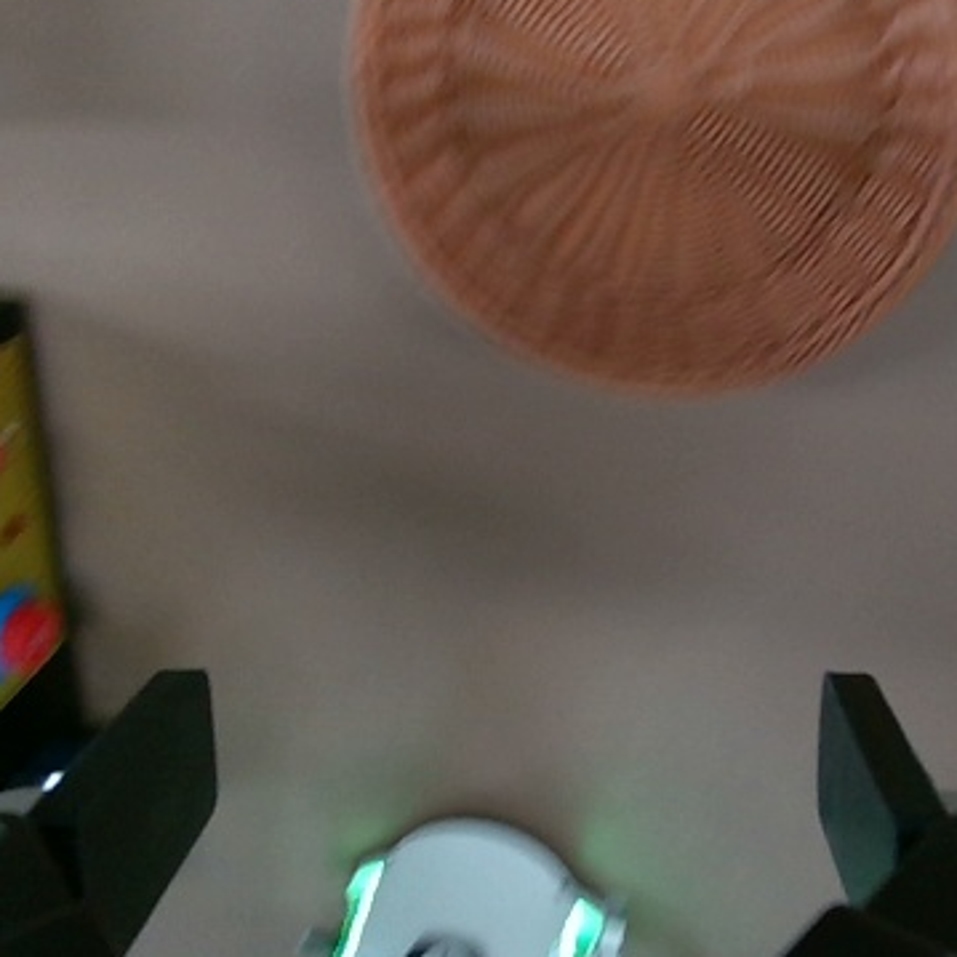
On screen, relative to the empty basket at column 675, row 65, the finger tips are lower.
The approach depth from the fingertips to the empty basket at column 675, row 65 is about 378 mm.
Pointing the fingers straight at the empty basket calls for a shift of 51 mm to the right and 137 mm up.
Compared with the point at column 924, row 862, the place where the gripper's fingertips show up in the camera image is higher.
